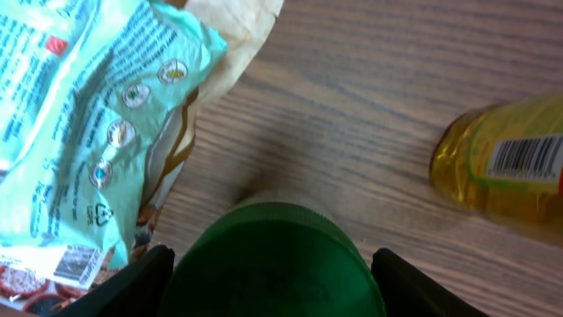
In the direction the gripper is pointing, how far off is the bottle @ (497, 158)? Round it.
About 3 cm.
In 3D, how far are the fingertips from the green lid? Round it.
The fingertips are 2 cm from the green lid.
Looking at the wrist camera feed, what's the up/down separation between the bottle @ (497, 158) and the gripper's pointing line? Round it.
Go 2 cm up.
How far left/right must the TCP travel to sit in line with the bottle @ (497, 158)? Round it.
From here, 9 cm right.
